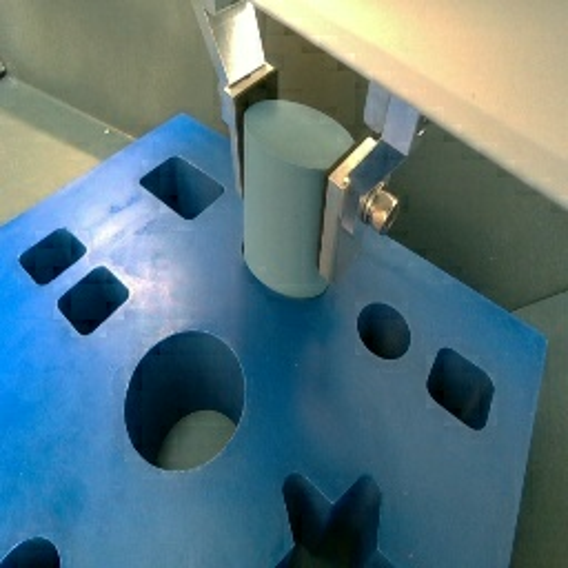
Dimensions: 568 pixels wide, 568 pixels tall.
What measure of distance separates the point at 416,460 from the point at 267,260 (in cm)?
7.7

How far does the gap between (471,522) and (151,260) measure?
0.469ft

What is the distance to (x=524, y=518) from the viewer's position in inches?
5.57

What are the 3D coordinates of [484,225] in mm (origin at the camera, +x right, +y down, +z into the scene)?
(122, -26, 202)

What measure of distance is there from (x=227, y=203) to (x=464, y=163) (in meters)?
0.136

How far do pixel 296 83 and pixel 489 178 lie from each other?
12.4 cm

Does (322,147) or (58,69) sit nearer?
(322,147)

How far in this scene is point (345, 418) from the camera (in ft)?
0.402

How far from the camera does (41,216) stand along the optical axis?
167 millimetres

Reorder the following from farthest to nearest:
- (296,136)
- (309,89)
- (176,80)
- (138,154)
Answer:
(176,80), (309,89), (138,154), (296,136)

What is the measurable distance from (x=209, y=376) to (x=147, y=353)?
0.102 feet

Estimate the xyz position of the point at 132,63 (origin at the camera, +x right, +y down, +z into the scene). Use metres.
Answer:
(-0.117, -0.133, 0.275)

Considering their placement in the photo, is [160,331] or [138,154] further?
[138,154]

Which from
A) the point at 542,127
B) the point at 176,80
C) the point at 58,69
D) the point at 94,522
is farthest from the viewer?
the point at 58,69

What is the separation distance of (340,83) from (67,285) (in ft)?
0.567

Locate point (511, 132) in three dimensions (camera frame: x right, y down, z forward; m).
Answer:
(0.043, -0.021, 0.063)

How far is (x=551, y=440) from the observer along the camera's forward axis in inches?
6.05

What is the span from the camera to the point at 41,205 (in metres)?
0.171

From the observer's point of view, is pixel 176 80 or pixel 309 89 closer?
pixel 309 89

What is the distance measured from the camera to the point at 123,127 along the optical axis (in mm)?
308

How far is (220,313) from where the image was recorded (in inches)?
5.60

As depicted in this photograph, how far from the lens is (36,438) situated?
11.3 centimetres

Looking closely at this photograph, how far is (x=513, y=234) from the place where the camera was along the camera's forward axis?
0.643ft
